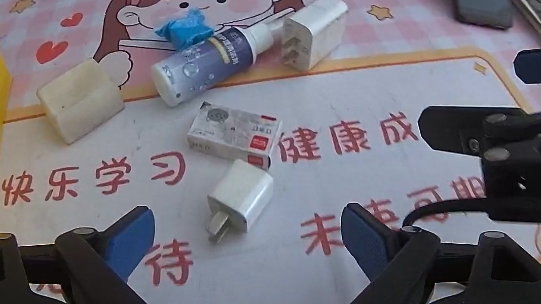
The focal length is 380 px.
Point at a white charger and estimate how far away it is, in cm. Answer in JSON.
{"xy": [313, 31], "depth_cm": 26.1}
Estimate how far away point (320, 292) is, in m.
0.188
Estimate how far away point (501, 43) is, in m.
0.324
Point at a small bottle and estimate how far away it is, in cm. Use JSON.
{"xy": [225, 54], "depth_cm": 26.6}
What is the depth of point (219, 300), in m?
0.186
